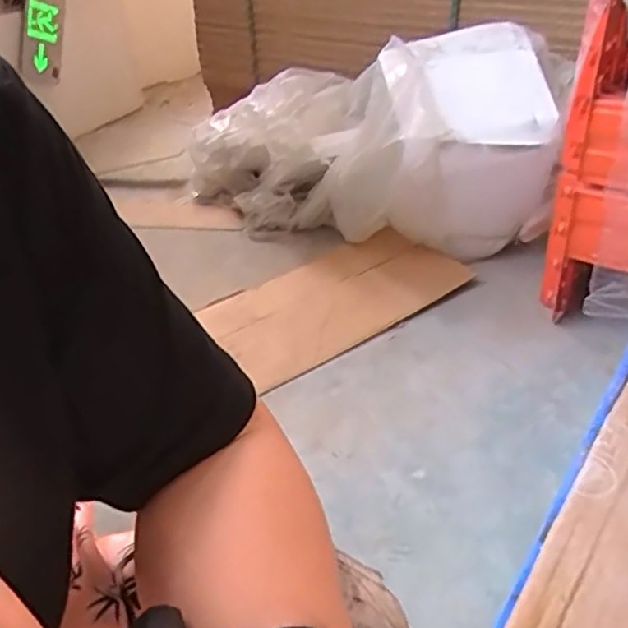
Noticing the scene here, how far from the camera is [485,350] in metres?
1.223

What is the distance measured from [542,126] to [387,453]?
0.690 meters

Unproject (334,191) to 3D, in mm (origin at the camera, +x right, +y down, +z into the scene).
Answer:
(47, -272, 1455)

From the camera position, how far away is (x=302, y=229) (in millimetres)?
1566

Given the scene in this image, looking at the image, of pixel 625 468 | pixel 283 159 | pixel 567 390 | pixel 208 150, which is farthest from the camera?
pixel 208 150

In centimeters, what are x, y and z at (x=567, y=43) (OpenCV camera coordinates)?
(51.1, -54.4, 131.7)

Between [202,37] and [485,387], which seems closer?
[485,387]

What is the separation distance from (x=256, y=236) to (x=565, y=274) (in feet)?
2.391

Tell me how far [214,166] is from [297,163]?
1.226 feet

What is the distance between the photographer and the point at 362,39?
1661 mm

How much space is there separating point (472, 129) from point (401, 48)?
215mm

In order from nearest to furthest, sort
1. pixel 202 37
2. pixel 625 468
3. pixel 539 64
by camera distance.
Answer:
1. pixel 625 468
2. pixel 539 64
3. pixel 202 37

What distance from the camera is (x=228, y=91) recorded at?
79.80 inches

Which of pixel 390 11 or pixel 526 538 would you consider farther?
pixel 390 11

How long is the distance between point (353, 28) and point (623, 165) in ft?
3.048

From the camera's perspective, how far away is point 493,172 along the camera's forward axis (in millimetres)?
1308

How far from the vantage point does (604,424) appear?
0.842m

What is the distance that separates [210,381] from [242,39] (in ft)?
5.808

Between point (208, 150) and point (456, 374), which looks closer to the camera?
point (456, 374)

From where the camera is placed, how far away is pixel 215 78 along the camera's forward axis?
2.010 metres

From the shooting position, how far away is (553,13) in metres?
1.340

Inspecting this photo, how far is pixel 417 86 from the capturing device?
50.12 inches

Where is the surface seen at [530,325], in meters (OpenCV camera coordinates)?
(0.423, 0.022, 1.275)
